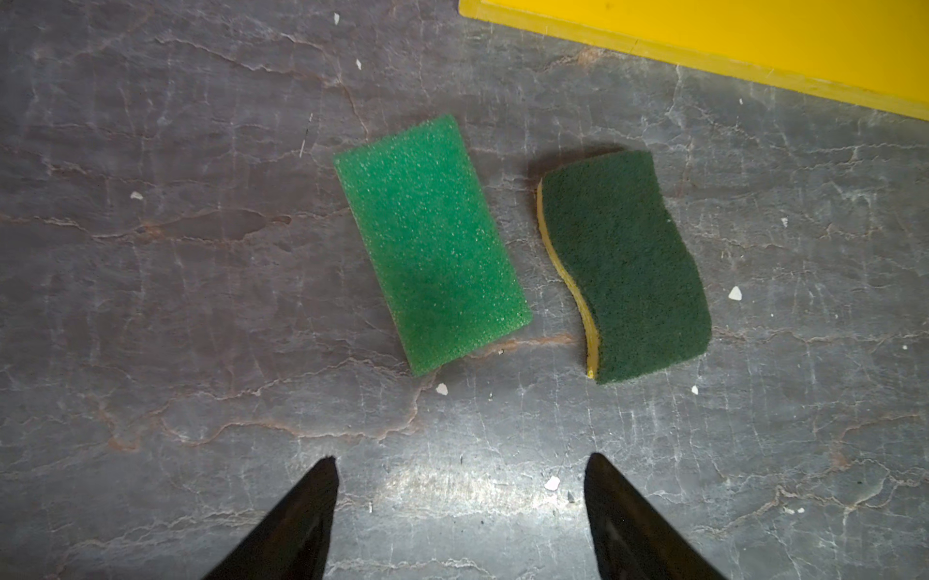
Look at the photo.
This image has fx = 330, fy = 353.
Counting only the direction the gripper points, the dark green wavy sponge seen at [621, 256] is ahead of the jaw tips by 3.9 in.
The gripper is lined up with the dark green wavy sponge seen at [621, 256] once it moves 3.3 in to the right and 0.9 in up.
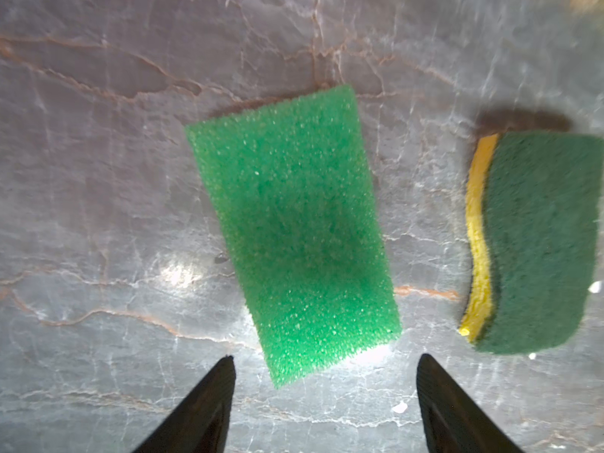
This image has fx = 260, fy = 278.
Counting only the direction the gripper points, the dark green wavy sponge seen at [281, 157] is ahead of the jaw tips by 1.6 in.
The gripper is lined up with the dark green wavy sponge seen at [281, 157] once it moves 0.7 in to the left and 2.5 in up.
